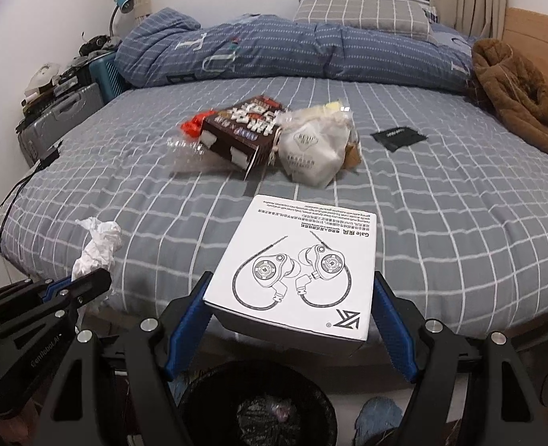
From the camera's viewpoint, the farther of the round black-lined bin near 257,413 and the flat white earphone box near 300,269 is the round black-lined bin.
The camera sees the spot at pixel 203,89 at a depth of 77.0 cm.
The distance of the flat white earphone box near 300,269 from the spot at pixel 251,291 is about 2.3 cm.
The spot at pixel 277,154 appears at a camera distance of 34.7 cm.
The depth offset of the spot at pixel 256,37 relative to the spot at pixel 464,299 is 52.0 cm.
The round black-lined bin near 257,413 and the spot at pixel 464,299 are 57.3 cm apart.
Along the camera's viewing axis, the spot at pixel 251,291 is 9.9 cm out.
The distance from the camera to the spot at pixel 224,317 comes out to 10.1 cm.
